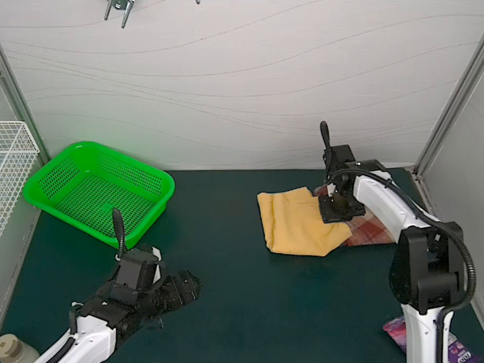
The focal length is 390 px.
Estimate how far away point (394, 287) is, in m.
0.644
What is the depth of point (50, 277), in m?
1.008
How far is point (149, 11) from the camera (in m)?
0.885
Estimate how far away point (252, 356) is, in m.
0.880
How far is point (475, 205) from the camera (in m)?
0.951
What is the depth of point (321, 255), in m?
1.036
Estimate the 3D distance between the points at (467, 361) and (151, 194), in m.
0.891
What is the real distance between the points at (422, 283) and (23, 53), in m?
1.013
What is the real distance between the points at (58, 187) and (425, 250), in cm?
98.6
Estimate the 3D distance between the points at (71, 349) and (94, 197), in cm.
70.2
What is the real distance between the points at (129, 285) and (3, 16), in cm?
69.6
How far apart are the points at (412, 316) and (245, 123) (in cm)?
71.6
